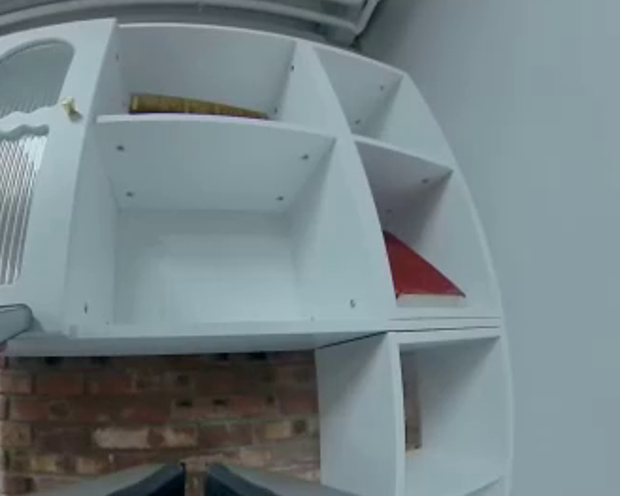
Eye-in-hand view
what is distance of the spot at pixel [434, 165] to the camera About 62.2 cm
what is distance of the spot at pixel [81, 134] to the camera About 30.5 cm
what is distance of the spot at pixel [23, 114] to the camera About 28.3 cm
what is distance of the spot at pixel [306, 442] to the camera About 55.9 cm
